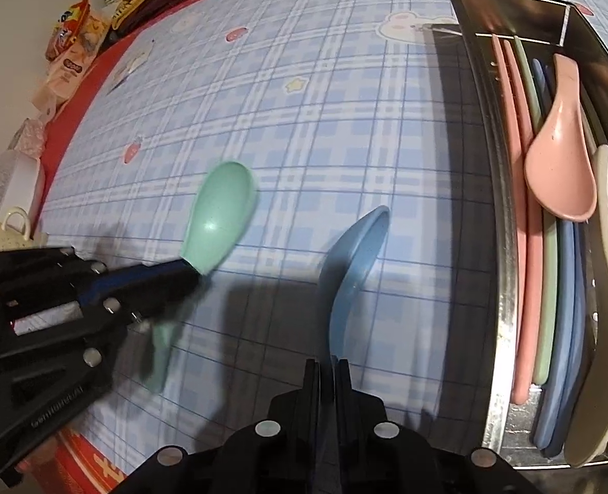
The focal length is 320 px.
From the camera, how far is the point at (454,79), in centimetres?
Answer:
~16.3 cm.
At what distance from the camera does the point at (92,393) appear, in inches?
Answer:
~3.4 in.
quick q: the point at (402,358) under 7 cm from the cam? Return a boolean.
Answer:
False
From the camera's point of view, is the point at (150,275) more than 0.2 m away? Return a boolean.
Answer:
False
